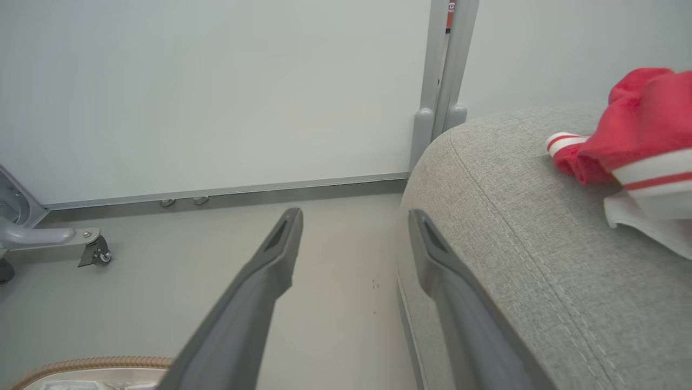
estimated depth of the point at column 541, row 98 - 54.5 cm
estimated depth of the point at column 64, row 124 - 50.9 cm
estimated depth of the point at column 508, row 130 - 24.9 cm
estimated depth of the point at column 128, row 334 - 46.6 cm
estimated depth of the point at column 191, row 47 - 44.3 cm
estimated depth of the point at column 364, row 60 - 47.6 cm
